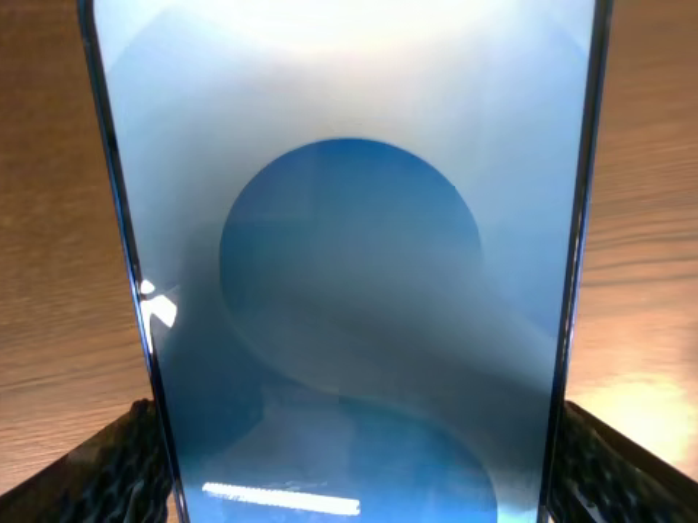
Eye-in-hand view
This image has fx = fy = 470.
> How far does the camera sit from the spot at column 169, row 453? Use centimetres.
roughly 9.0 centimetres
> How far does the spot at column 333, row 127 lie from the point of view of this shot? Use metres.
roughly 0.071 metres
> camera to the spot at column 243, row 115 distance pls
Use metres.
roughly 0.071 metres
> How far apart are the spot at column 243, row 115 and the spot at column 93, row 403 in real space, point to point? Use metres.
roughly 0.211 metres
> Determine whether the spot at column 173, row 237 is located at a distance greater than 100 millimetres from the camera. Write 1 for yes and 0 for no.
0
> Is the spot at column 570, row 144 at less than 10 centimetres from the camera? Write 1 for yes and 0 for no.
1
